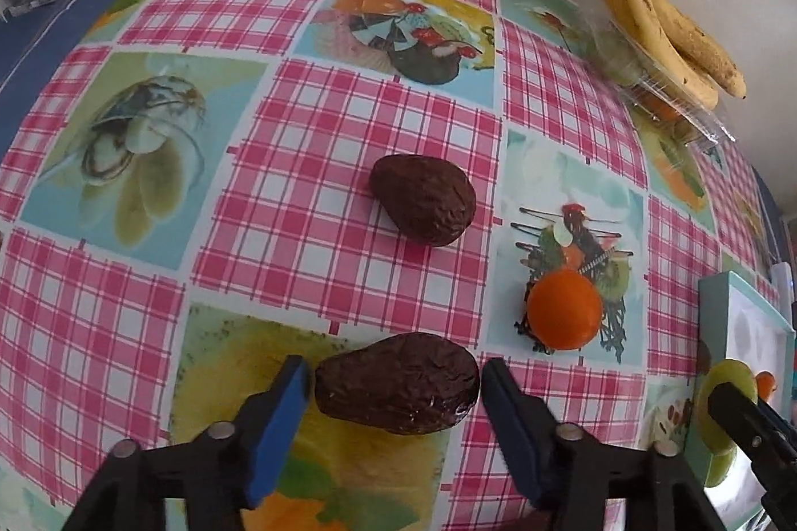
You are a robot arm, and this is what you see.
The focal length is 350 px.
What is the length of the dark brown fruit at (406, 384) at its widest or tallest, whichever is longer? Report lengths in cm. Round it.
~6 cm
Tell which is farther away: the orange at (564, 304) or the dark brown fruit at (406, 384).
the orange
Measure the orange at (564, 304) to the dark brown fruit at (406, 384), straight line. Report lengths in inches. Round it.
~3 in
